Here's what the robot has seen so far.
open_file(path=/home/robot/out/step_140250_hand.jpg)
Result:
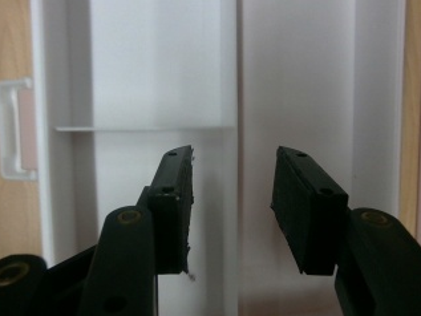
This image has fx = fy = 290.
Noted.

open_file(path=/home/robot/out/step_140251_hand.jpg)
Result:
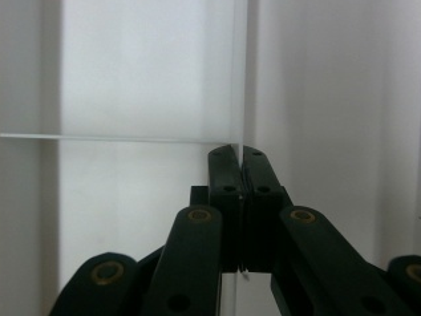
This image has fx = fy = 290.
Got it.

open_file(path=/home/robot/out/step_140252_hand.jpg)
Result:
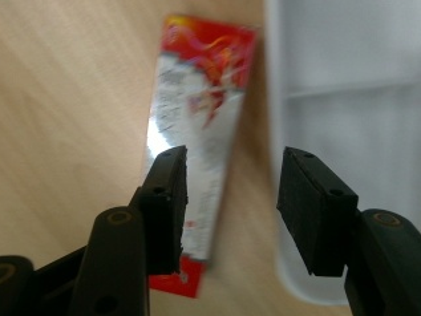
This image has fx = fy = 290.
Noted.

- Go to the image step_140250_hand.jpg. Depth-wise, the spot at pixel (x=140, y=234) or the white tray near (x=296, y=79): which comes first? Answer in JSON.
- {"answer": "spot at pixel (x=140, y=234)"}
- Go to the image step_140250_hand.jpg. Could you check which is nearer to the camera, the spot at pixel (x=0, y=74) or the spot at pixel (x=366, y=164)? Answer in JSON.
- {"answer": "spot at pixel (x=366, y=164)"}
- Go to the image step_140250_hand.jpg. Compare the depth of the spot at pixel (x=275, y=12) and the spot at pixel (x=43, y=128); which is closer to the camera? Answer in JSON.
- {"answer": "spot at pixel (x=43, y=128)"}
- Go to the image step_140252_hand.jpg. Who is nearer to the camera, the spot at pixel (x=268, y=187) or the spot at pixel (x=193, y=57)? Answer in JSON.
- {"answer": "spot at pixel (x=193, y=57)"}
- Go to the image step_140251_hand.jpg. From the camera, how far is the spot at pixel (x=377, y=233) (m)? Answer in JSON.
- {"answer_m": 0.193}
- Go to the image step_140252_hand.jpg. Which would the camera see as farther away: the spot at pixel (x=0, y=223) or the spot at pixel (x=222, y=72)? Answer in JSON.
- {"answer": "spot at pixel (x=0, y=223)"}
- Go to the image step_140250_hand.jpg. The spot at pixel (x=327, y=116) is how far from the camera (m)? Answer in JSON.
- {"answer_m": 0.162}
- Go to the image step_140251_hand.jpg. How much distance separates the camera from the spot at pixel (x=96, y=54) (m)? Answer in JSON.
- {"answer_m": 0.182}
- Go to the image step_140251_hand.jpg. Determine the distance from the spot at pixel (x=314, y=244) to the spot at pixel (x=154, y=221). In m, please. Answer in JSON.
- {"answer_m": 0.138}
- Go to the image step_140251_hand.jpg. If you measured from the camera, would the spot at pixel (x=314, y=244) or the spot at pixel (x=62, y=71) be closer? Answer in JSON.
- {"answer": "spot at pixel (x=314, y=244)"}
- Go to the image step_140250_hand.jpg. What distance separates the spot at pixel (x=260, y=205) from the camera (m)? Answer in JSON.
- {"answer_m": 0.157}
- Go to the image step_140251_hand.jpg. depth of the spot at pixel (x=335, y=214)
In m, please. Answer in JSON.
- {"answer_m": 0.190}
